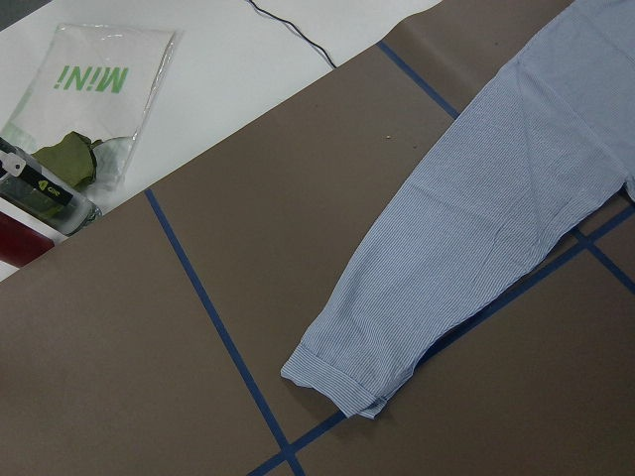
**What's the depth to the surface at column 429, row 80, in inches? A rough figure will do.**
Around 25 inches.

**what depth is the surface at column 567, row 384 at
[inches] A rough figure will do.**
Around 18 inches.

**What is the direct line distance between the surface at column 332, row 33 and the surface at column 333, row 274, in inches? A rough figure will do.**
Around 20 inches.

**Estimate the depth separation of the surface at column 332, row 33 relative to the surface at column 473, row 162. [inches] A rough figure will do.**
Around 11 inches.

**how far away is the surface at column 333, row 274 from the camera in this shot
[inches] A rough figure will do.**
Around 22 inches.

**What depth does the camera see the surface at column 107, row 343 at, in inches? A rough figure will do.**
Around 22 inches.

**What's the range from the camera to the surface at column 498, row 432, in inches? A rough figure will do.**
Around 18 inches.

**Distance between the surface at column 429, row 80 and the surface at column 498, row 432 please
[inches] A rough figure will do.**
Around 18 inches.

